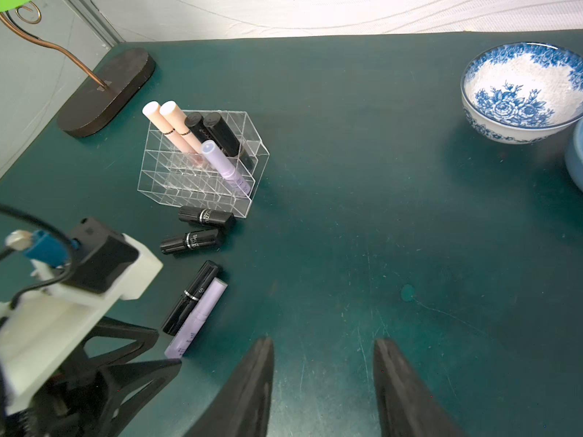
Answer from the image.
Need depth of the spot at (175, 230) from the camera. 353 millimeters.
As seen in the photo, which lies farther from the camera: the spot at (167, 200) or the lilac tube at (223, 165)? The spot at (167, 200).
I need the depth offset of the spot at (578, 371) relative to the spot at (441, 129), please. -125 millimeters.
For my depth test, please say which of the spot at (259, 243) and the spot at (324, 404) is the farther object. The spot at (259, 243).
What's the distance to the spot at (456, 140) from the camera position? 287 millimeters.
